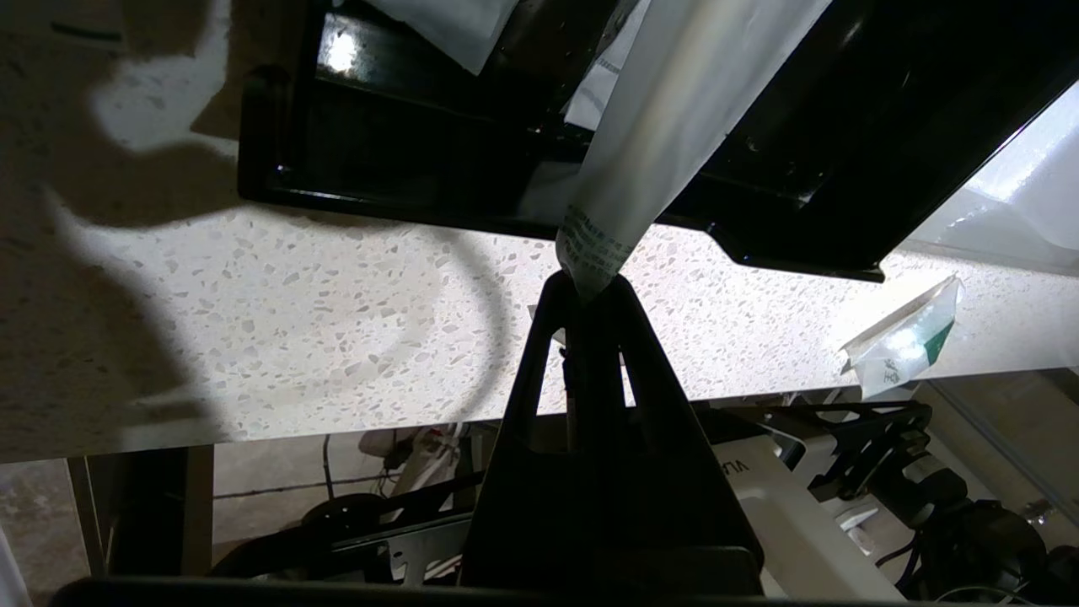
how wide the white packet seen at [893, 351] is? I need it in inches. Round it. Write numbers in words.
=> Two inches
